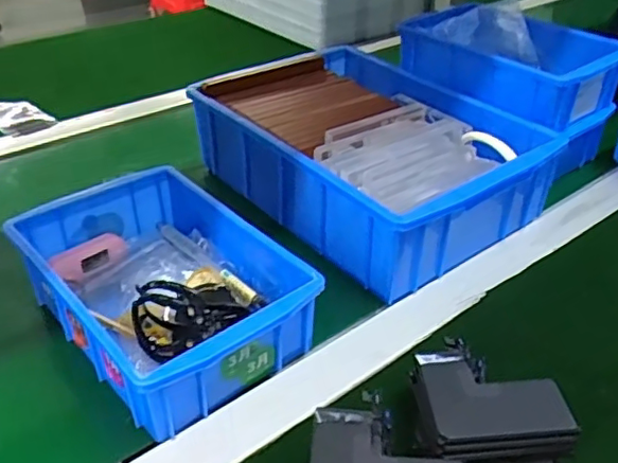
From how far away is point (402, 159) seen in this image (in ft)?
1.63

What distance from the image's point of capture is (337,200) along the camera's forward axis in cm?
47.5

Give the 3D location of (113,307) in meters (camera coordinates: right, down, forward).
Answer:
(-0.141, 0.055, 0.468)

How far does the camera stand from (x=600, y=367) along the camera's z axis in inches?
16.53

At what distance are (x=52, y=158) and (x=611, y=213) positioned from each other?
21.46 inches

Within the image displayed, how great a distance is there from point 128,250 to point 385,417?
0.834ft

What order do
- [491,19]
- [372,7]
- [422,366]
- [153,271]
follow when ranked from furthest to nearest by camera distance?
1. [372,7]
2. [491,19]
3. [153,271]
4. [422,366]

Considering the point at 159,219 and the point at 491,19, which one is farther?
the point at 491,19

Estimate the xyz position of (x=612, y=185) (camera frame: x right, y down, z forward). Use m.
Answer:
(0.299, -0.045, 0.614)

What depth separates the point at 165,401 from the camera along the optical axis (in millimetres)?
358

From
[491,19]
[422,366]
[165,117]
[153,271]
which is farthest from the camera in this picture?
[165,117]

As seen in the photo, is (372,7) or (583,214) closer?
(583,214)

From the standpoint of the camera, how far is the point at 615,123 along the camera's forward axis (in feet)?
2.09

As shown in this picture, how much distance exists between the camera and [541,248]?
52.4 cm

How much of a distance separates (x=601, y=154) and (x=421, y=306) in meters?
0.32

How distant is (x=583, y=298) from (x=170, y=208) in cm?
33.5

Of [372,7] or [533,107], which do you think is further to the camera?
[372,7]

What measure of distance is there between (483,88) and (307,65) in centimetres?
18.2

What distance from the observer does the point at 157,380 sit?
0.34 meters

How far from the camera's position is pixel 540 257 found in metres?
0.52

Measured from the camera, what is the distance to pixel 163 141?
2.209 ft

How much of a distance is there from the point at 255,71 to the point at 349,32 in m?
0.36

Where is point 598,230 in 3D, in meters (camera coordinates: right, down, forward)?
(0.253, -0.001, 0.544)
